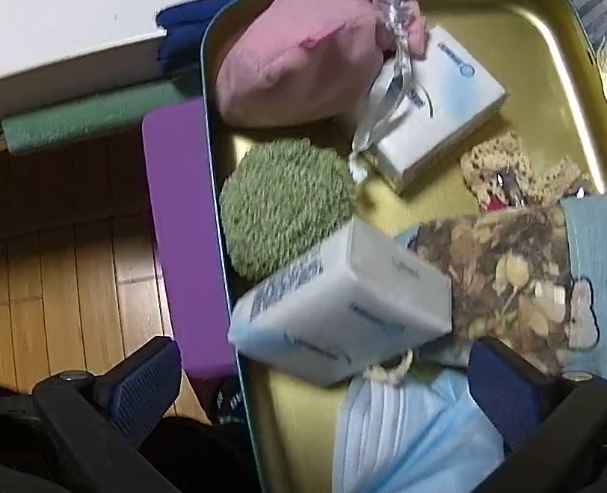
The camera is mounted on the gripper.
[INFO] pink pouch position in the image: (292,66)
